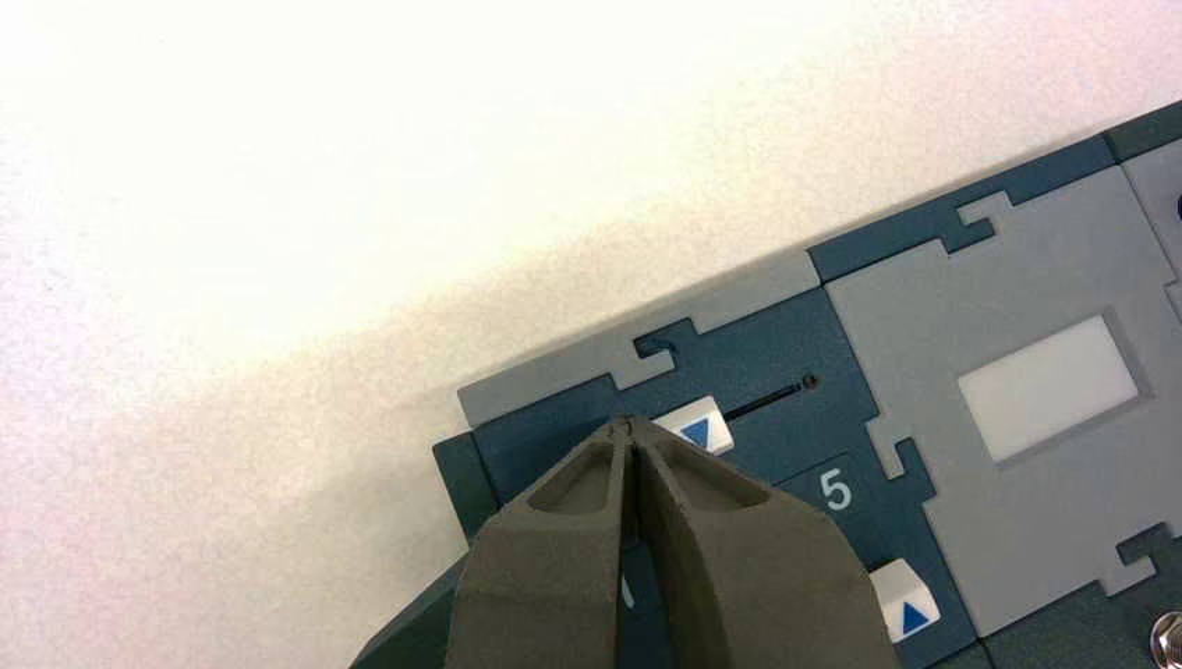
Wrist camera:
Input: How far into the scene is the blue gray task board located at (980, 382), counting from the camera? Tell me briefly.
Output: It's roughly 6.4 inches from the lens.
